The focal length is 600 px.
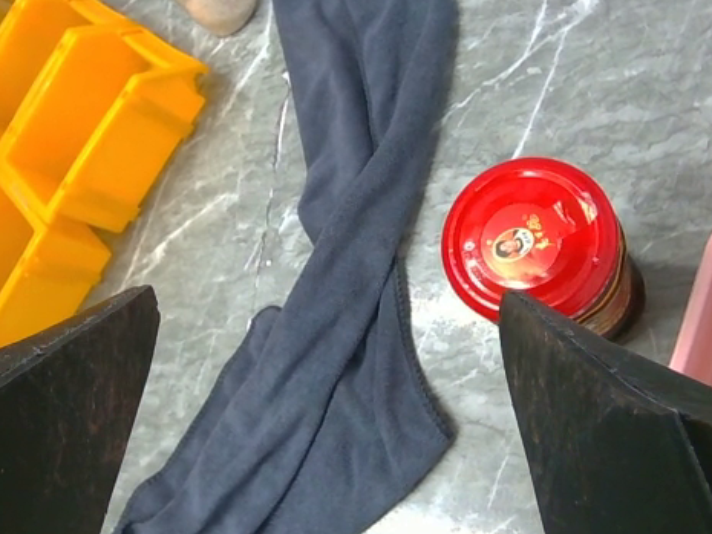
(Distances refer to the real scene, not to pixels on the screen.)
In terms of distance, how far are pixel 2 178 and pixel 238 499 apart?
1.154 feet

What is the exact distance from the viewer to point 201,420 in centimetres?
45.1

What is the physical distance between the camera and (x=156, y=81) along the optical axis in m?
0.475

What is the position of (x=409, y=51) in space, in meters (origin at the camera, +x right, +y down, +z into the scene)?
(0.038, -0.154, 0.420)

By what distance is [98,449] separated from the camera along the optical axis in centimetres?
11.9

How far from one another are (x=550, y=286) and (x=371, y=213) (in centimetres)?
19.0

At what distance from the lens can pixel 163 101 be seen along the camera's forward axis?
19.32 inches

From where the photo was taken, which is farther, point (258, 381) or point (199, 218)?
point (199, 218)

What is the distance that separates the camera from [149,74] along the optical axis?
0.468m

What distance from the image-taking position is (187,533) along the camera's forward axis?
1.376 feet

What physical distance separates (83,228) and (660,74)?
46.1cm

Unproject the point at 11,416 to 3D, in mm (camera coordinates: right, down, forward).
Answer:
(-51, 22, 89)

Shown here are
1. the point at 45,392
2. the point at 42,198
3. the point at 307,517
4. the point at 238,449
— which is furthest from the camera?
the point at 42,198

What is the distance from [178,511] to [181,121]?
0.310 m

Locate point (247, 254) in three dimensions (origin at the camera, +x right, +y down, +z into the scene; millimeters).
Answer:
(-85, -10, 468)

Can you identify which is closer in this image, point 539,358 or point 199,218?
point 539,358

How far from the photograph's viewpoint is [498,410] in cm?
35.2

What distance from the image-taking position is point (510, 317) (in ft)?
0.460

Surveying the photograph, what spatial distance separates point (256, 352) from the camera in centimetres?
43.4

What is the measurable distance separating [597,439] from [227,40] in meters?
0.524

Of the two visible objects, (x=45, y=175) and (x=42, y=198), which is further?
(x=45, y=175)

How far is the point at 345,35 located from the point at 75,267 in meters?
0.302

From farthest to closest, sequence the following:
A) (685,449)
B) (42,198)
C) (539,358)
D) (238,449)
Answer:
(42,198) → (238,449) → (539,358) → (685,449)
